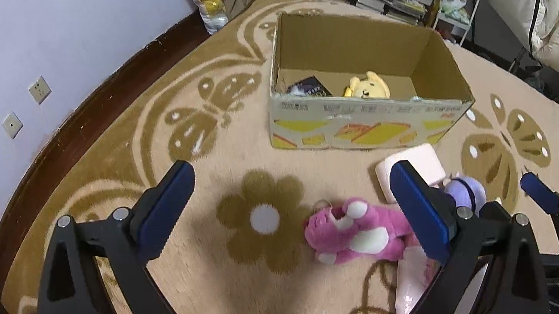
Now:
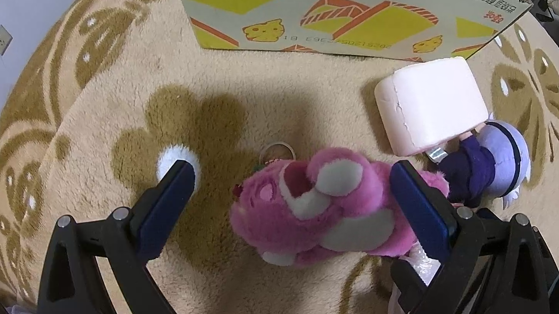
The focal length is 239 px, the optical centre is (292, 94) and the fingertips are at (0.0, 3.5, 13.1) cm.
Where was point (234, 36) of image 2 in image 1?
[295, 142]
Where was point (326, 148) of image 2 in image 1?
[350, 197]
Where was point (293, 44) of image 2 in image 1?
[328, 145]
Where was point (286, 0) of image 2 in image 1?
[327, 126]
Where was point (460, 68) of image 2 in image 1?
[426, 151]
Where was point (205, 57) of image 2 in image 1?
[275, 153]
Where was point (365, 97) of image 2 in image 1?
[370, 172]
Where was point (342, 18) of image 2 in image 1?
[356, 132]
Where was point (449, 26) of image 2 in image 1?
[419, 126]
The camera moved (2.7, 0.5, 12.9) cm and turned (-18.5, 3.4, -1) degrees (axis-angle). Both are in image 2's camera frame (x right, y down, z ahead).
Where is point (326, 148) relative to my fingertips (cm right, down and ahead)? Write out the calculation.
Match in image 1: (350, 197)
Lens distortion: too large to triangulate
Depth ≈ 10.0 cm
Right of the camera = (x − centre x) × depth / focal length = (326 − 292) × 10.0 / 239 = 1.4 cm
Down from the camera = (y − centre y) × depth / focal length = (148 − 94) × 10.0 / 239 = 2.3 cm
Offset = (right, down, depth) − fingertips = (1.4, 2.3, 10.0) − (0.0, 3.5, 13.1) = (1.4, -1.2, -3.1) cm
Between the fingers? no
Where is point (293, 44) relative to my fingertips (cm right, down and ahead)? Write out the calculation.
Match in image 1: (328, 145)
Lens distortion: too large to triangulate
Depth ≈ 16.6 cm
Right of the camera = (x − centre x) × depth / focal length = (293 − 292) × 16.6 / 239 = 0.1 cm
Down from the camera = (y − centre y) × depth / focal length = (44 − 94) × 16.6 / 239 = -3.5 cm
Offset = (right, down, depth) − fingertips = (0.1, -3.5, 16.6) − (0.0, 3.5, 13.1) = (0.1, -7.0, 3.5) cm
Between the fingers? no
